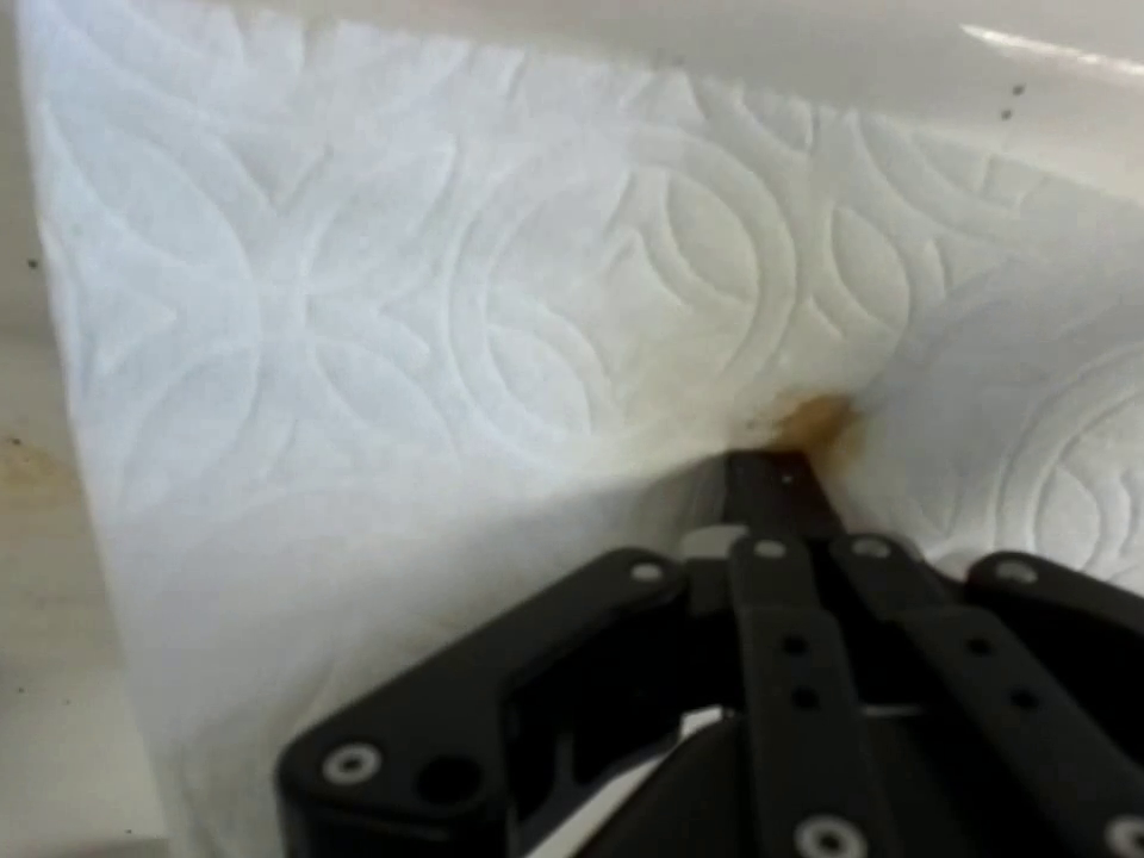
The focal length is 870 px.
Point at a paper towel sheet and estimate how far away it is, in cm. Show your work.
Pixel: (460, 275)
Edges: (79, 443), (1135, 207)
Apparent size = sqrt((1135 - 79)^2 + (443 - 207)^2) = 1082 px
Actual size: about 17.1 cm
Distance from the camera = focal length * actual size / apparent size = 870 * 17.1 / 1082 = 13.7 cm
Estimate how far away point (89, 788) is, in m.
0.224
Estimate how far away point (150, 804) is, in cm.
23.0
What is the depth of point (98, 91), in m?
0.121
